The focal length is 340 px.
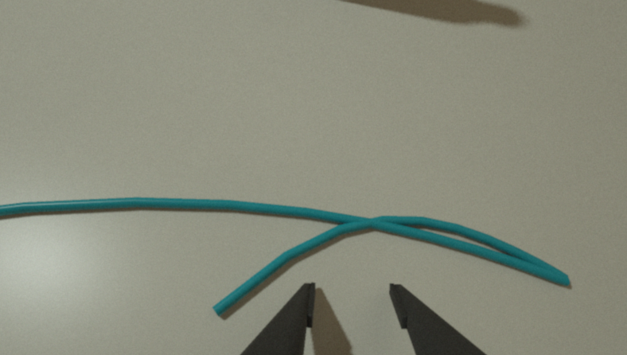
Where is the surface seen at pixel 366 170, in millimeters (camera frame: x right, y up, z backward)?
(30, 4, -195)

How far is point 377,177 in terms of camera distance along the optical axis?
0.633ft

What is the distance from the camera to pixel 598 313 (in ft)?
0.528

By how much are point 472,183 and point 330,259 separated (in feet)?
0.313

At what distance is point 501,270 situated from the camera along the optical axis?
16.9cm

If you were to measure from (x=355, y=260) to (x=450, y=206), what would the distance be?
63mm

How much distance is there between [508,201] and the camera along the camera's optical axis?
19.1cm

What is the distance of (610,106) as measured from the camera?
0.793ft

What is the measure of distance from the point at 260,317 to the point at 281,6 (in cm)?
23.2

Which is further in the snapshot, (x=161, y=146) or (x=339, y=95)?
(x=339, y=95)

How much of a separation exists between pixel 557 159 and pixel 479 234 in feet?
0.285

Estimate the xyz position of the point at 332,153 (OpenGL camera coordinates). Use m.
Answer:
(0.011, 0.014, -0.199)

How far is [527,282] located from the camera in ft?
0.546

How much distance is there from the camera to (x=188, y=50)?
0.237 metres

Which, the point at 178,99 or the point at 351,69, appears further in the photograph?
the point at 351,69

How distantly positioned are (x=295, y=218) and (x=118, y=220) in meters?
0.084

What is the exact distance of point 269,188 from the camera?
0.603ft

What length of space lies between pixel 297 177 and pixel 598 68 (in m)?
0.260

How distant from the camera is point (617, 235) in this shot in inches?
7.27

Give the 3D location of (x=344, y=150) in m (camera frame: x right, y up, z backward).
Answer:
(0.018, 0.016, -0.201)
